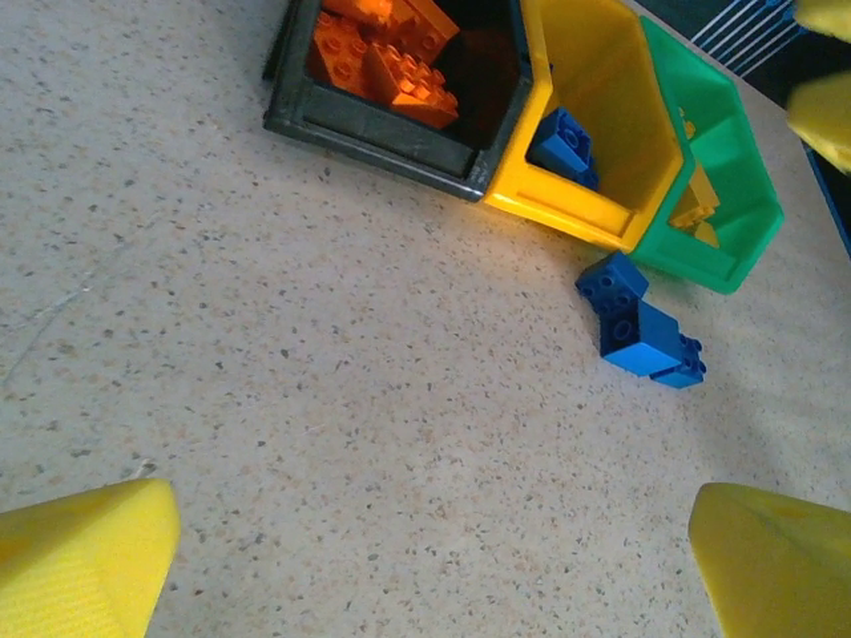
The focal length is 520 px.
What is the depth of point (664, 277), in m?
0.411
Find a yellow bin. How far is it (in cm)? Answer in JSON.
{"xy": [601, 79], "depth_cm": 38.4}
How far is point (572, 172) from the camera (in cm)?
31.8
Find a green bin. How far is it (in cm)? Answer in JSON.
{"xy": [746, 219], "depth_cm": 39.1}
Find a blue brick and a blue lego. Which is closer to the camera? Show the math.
Blue brick: at (640, 338), depth ~ 31.0 cm
Blue lego: at (689, 372), depth ~ 34.5 cm
Comparison: 31.0 < 34.5
Answer: blue brick
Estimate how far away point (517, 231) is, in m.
0.337
